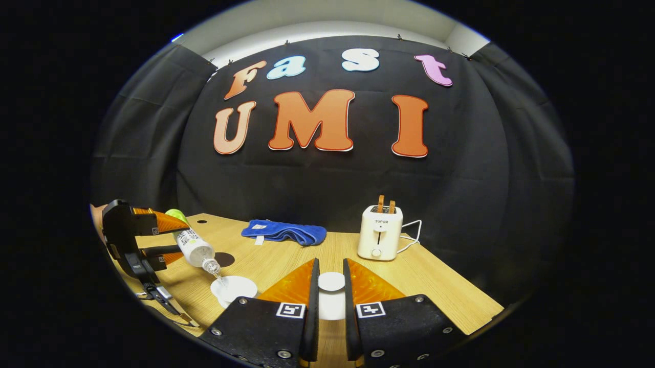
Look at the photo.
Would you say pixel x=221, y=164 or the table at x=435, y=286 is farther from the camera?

pixel x=221, y=164

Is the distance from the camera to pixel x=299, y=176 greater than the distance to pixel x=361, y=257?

yes

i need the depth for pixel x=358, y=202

640 mm

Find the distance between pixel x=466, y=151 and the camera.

481 mm

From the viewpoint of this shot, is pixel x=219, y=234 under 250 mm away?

no

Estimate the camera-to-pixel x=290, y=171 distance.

662 mm

